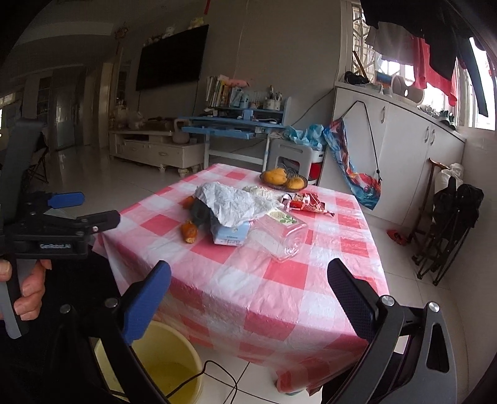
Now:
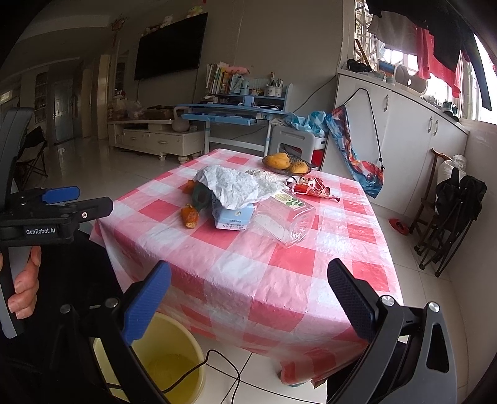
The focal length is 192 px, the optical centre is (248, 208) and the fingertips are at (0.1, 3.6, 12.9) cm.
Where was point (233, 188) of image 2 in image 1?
[230, 206]
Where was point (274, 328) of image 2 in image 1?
[268, 337]
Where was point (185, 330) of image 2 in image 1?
[184, 339]
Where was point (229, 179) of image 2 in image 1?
[227, 197]
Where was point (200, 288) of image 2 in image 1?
[199, 300]
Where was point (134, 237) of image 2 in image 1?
[136, 250]
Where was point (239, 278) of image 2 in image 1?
[235, 291]
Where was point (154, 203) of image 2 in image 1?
[155, 218]
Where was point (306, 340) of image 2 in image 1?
[300, 349]
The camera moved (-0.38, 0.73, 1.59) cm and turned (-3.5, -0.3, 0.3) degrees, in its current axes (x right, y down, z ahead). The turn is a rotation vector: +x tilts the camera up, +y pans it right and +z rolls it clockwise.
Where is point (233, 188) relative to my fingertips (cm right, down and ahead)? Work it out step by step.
Match in image 1: (230, 206)
Lens distortion: small
Without the rotation = (230, 206) rotated by (3.5, 0.3, -0.3) degrees = (231, 194)
Parallax in y = 194 − 188 = 6 px, too small to triangulate
Depth ≈ 25.8 cm
Right of the camera = (x − centre x) × depth / focal length = (233 − 248) × 25.8 / 192 = -2.0 cm
Down from the camera = (y − centre y) × depth / focal length = (188 − 208) × 25.8 / 192 = -2.7 cm
Offset = (right, down, depth) − fingertips = (-2.0, -2.7, 25.8) − (0.1, 3.6, 12.9) = (-2.1, -6.3, 12.9) cm
If I closed now, would that point be between the fingertips? no
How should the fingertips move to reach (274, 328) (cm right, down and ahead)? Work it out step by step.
Match in image 1: (268, 337)
Lens distortion: too large to triangulate
Depth ≈ 19.3 cm
Right of the camera ≈ 3.1 cm
Down from the camera ≈ 14.1 cm
Offset = (right, down, depth) − fingertips = (3.1, 14.1, 19.3) − (0.1, 3.6, 12.9) = (3.0, 10.5, 6.4) cm
If I closed now, would that point be between the fingertips? no
